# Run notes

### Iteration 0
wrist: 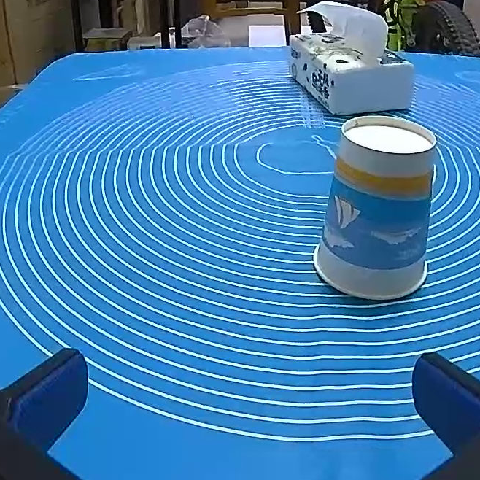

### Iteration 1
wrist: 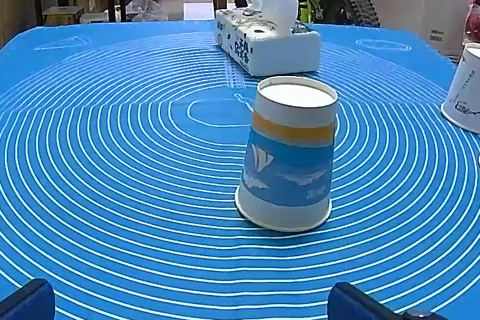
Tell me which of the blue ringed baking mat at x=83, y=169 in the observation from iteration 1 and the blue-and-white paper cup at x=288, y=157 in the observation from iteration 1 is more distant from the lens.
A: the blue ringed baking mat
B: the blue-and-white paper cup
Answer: A
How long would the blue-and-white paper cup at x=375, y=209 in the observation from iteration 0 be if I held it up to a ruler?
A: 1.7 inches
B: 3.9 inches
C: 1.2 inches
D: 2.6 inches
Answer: B
